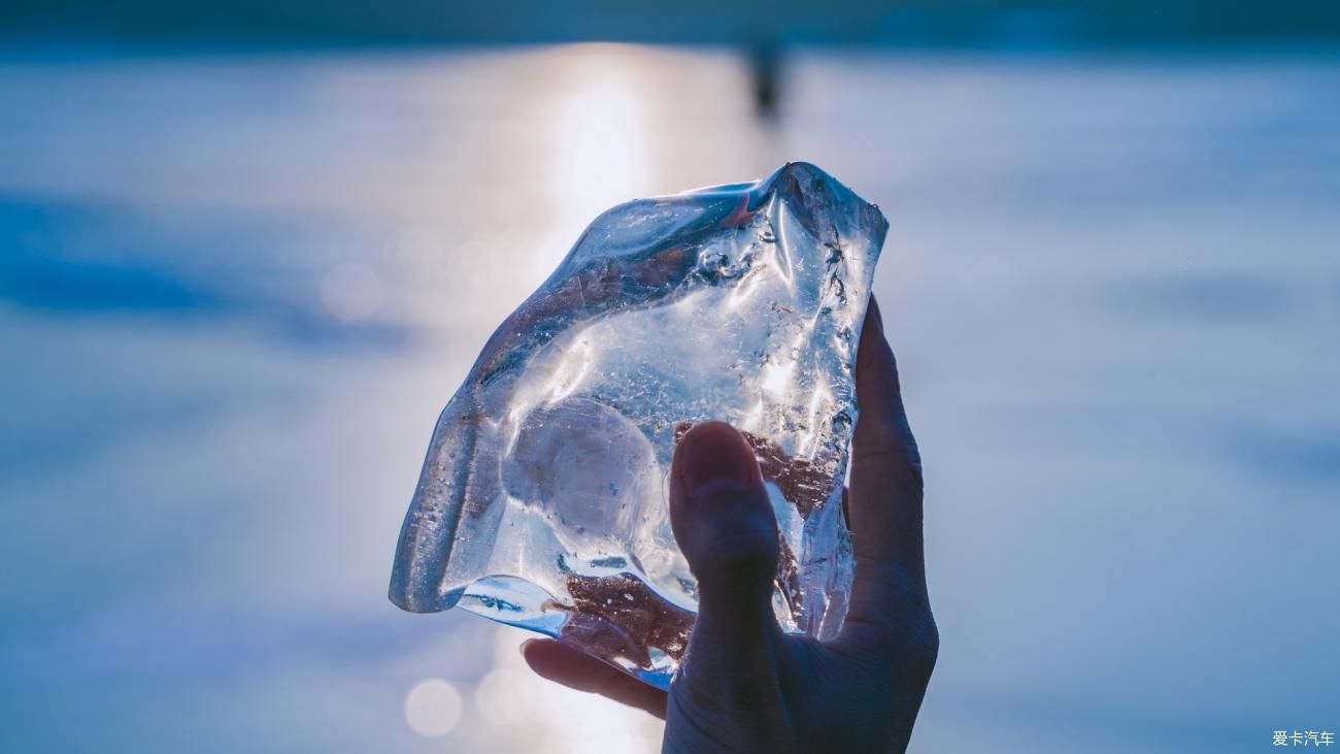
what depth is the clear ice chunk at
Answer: 45.4 centimeters.
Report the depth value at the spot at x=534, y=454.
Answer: 45.6 centimeters.
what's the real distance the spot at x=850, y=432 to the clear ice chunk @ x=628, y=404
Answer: 5.9 centimeters.
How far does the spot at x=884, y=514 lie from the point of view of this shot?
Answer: 45.1 centimeters.
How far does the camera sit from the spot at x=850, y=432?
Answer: 46.4 centimeters.
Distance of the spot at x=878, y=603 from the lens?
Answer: 43.3 centimeters.
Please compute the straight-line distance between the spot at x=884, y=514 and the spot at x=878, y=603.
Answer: 2.8 centimeters.
